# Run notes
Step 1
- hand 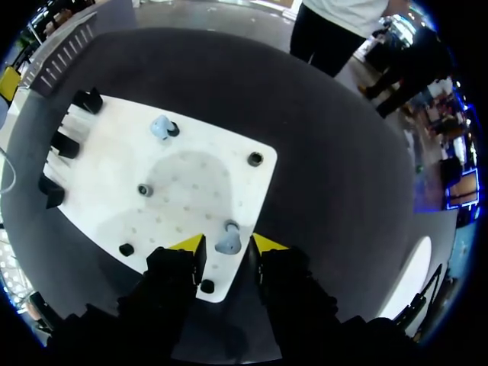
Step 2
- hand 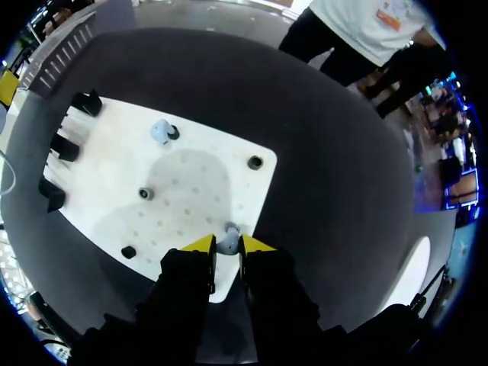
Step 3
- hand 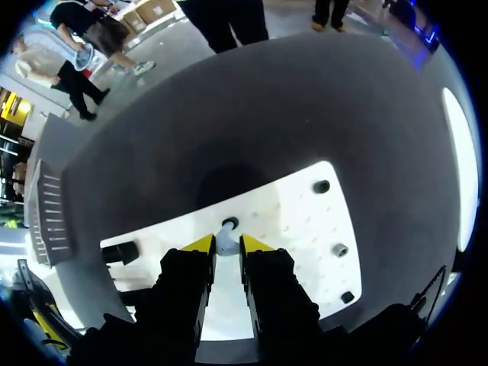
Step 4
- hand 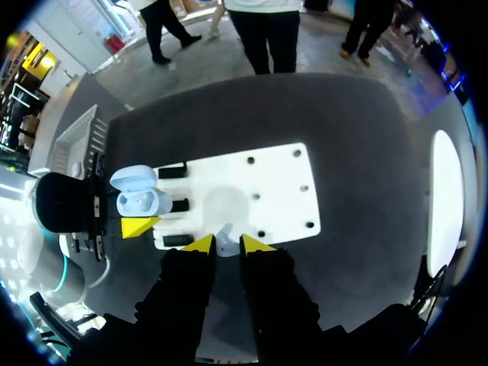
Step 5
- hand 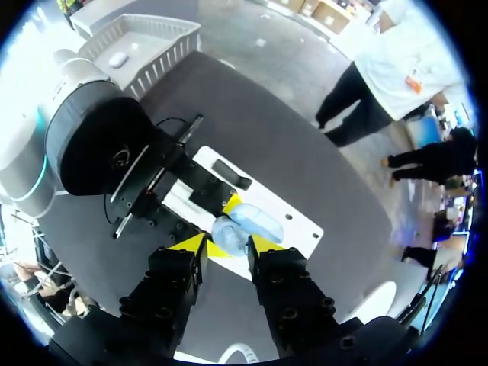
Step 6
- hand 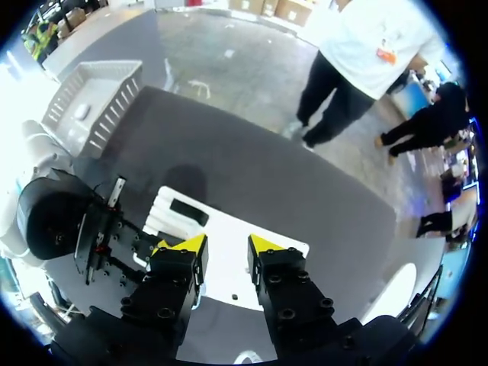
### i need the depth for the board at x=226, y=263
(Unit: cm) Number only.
25

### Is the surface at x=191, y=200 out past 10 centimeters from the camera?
Yes.

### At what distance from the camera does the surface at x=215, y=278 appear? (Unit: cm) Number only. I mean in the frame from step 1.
12

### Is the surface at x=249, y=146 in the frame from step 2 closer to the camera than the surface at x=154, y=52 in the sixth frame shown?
Yes.

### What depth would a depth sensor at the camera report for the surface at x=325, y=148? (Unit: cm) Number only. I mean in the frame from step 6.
113

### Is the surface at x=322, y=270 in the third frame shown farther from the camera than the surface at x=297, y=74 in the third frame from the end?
No.

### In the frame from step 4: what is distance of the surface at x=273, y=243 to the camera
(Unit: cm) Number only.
24

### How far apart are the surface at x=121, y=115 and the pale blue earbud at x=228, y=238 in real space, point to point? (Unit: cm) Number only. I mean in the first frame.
17

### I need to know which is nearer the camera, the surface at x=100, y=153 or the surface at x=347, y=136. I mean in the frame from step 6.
surface at x=100, y=153

